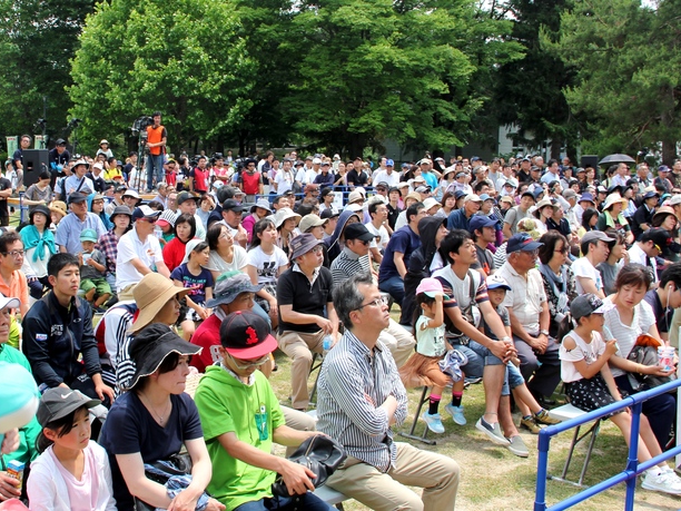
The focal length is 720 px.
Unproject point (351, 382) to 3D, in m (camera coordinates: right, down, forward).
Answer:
(0.06, 0.67, 3.76)

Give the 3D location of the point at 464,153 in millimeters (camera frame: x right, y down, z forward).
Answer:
(7687, -6343, 44412)

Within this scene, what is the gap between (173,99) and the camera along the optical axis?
31.8 meters

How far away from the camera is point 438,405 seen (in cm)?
631

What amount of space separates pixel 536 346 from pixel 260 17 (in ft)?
99.6

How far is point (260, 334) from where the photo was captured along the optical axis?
3648 mm

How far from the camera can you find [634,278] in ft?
18.2

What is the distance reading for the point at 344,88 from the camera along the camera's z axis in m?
32.8

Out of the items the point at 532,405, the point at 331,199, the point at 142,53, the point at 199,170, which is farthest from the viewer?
the point at 142,53

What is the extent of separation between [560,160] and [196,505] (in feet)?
124

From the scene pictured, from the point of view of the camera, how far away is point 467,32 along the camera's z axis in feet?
116

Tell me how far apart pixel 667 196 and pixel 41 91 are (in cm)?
3674

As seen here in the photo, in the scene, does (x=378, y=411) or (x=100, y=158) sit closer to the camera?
(x=378, y=411)

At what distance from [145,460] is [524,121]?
121 ft

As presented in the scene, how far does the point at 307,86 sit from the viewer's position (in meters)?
33.4

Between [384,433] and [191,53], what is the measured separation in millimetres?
29129

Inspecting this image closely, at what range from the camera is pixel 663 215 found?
400 inches

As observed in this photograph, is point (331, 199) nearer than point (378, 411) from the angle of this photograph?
No

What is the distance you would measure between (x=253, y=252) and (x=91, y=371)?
2.90 m

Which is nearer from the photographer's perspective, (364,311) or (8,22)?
(364,311)

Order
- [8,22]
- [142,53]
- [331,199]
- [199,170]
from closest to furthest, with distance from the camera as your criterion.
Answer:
[331,199]
[199,170]
[142,53]
[8,22]

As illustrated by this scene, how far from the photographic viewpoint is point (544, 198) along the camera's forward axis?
11.3 m

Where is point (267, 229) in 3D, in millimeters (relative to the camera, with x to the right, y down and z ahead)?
(-773, -271, 7577)
